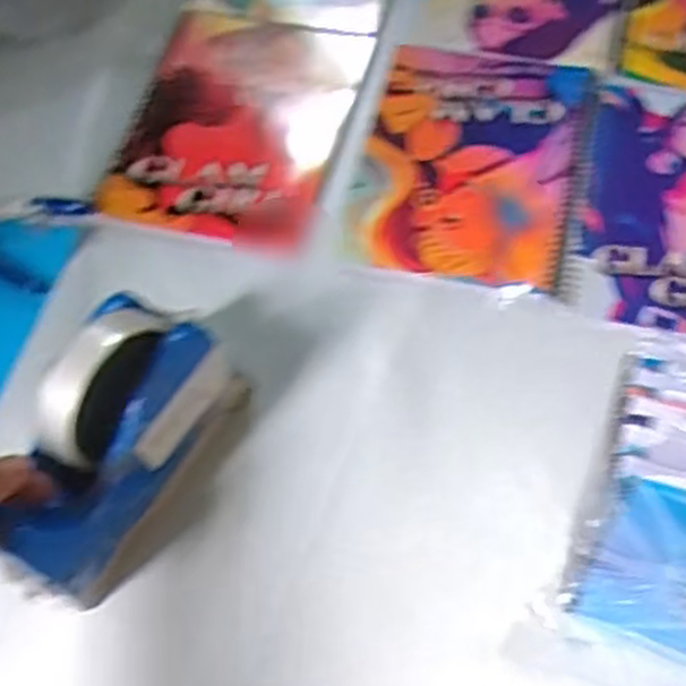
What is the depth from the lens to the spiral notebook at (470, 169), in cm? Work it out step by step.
Edges: (485, 55), (451, 278)
Real size across the view ≈ 15.6 cm
Size in the image = √((485 - 451)² + (278 - 55)²) = 226 px
Focal length ≈ 850 px
Distance from the camera = focal length × real size / size in the image = 850 × 15.6 / 226 = 58.7 cm
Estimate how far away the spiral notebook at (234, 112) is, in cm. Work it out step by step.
Edges: (289, 12), (203, 237)
Real size across the view ≈ 17.2 cm
Size in the image = √((289 - 203)² + (237 - 12)²) = 241 px
Distance from the camera = focal length × real size / size in the image = 850 × 17.2 / 241 = 60.7 cm
